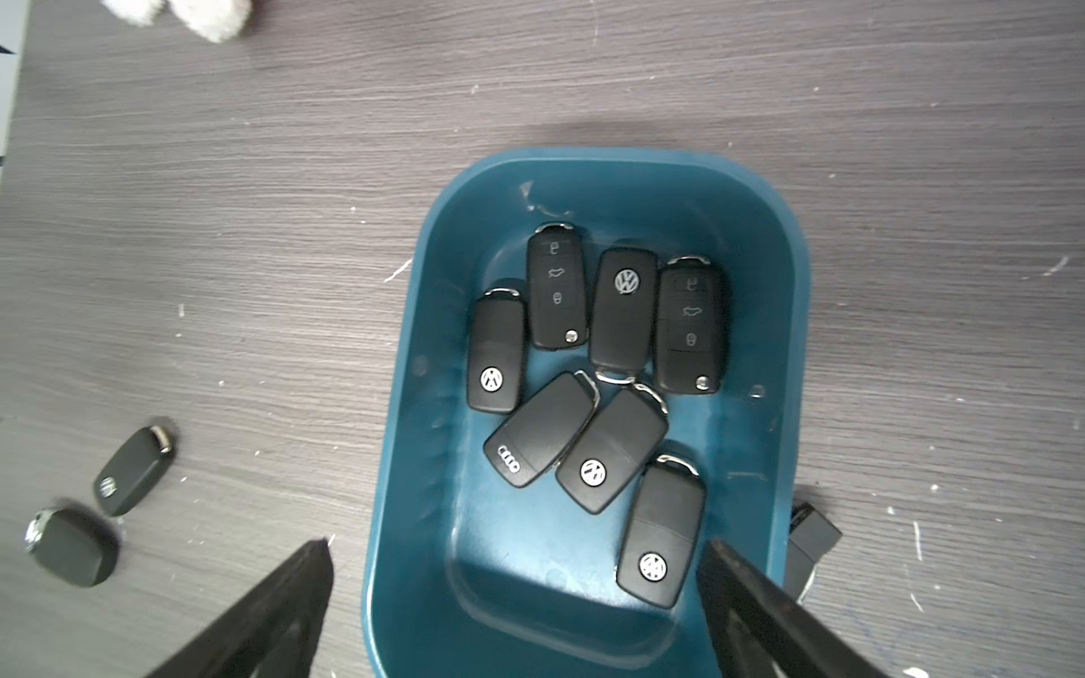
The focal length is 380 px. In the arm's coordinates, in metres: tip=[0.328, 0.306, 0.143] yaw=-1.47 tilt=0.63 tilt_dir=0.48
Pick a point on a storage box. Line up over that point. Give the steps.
Storage box: pixel (781, 247)
Spot straight below the gripper: (584, 468)
Offset right in the picture ≈ 0.084 m
Offset up in the picture ≈ 0.092 m
Picture right, in the arm's axes = (cos(yaw), sin(yaw)) = (cos(-1.47), sin(-1.47)) = (0.101, -0.995)
Picture up, in the arm's axes = (-sin(yaw), cos(yaw)) = (0.995, 0.101)
Move = offset right × picture right + offset up × picture up = 0.084 × (0.101, -0.995) + 0.092 × (0.995, 0.101) = (0.100, -0.074) m
Goal = tip + move = (0.328, 0.306) + (0.100, -0.074) = (0.428, 0.232) m
Length of the move = √(0.100² + (-0.074)²) = 0.124 m
Lined up to begin with (within 0.02 m)? 0.124 ≥ 0.02, so no
